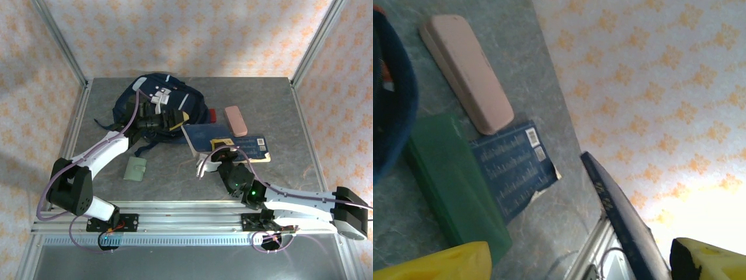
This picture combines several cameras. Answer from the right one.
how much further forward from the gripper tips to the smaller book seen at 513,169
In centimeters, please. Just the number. 29.9
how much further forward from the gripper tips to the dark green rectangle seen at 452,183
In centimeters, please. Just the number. 18.1
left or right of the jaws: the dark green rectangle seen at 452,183 left
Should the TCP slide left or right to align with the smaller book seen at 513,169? left
